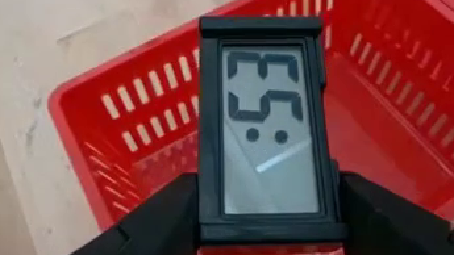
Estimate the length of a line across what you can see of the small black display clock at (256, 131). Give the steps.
Actual size ≈ 3.1 cm
Edges: (200, 131), (325, 131)
Apparent size = 325 - 200 = 125 px
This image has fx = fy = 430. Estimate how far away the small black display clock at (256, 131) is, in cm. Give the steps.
Depth = focal length · actual size / apparent size = 430 · 3.1 / 125 = 10.7 cm
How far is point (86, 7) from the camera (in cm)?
26.4
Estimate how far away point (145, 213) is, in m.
0.08
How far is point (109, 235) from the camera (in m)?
0.07
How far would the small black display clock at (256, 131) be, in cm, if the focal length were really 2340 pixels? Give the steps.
Depth = focal length · actual size / apparent size = 2340 · 3.1 / 125 = 58.0 cm
